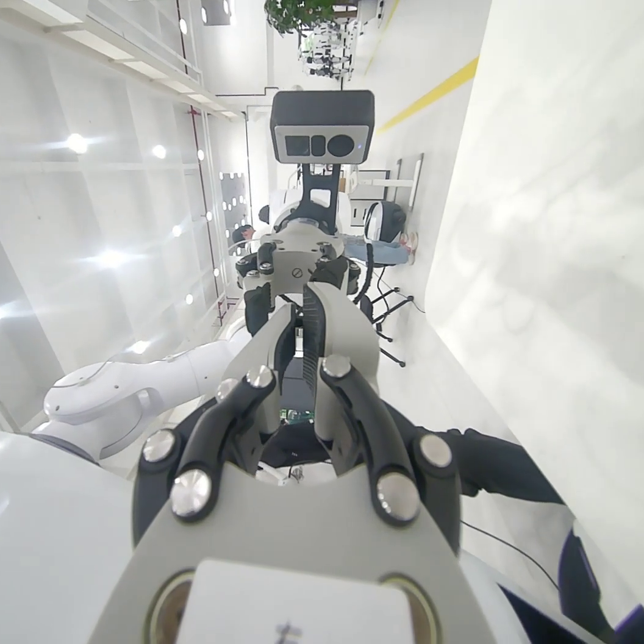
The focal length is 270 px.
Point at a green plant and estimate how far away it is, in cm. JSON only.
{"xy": [288, 16], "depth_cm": 426.6}
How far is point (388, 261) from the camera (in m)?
2.690
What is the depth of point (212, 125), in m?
6.584
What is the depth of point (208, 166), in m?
6.515
